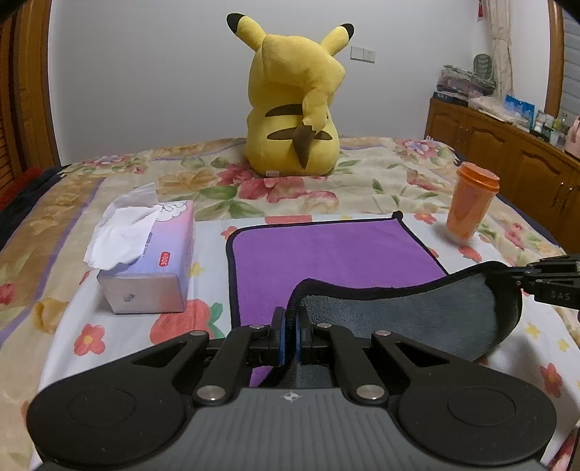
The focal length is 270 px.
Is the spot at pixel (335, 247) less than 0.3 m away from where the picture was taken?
No
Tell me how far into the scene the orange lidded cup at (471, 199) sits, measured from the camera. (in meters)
Around 0.361 m
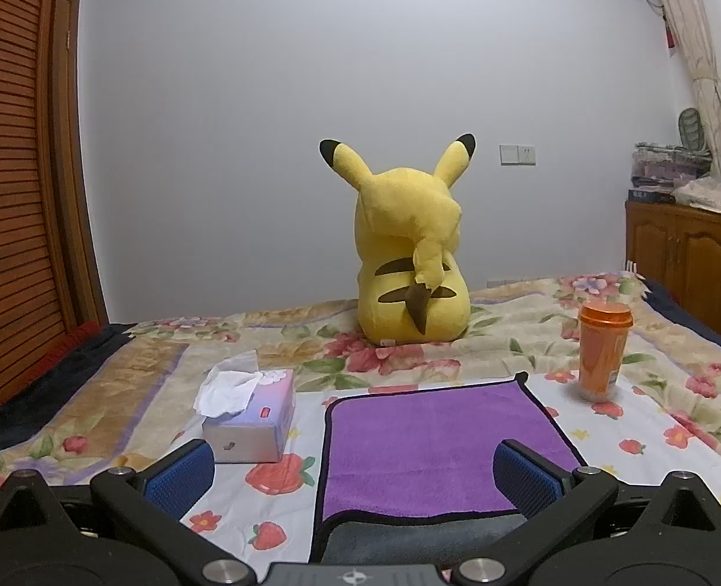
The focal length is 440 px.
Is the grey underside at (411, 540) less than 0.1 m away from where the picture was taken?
No
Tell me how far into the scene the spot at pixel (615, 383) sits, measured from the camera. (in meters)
Around 0.588 m
